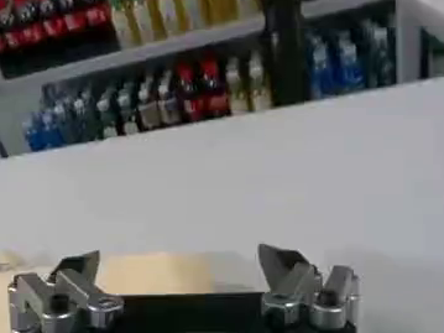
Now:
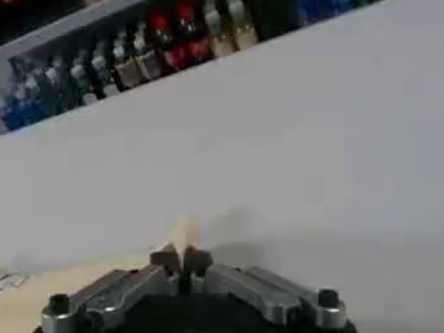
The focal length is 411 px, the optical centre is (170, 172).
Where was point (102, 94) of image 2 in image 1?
[122, 130]
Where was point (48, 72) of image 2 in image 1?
[76, 102]
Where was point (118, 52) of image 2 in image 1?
[142, 94]
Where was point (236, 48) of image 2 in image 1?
[251, 108]
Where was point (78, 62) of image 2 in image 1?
[105, 97]
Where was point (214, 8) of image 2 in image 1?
[236, 68]
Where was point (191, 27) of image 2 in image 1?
[212, 83]
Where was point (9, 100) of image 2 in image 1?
[36, 122]
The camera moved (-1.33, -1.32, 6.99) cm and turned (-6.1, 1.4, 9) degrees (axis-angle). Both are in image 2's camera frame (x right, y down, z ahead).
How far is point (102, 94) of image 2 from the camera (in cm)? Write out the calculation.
In image 1: (122, 130)
Lens distortion: small
Corrected for the turn = (122, 130) rotated by (6.1, -1.4, -9) degrees = (101, 94)
Shift in x = 101 - 102 = -1 px, too small to triangulate
Estimated depth: about 131.4 cm
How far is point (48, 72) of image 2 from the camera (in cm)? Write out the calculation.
In image 1: (76, 102)
Lens distortion: small
Corrected for the turn = (76, 102) rotated by (6.1, -1.4, -9) degrees = (50, 73)
Shift in x = 50 - 48 = 2 px, too small to triangulate
Estimated depth: about 126.3 cm
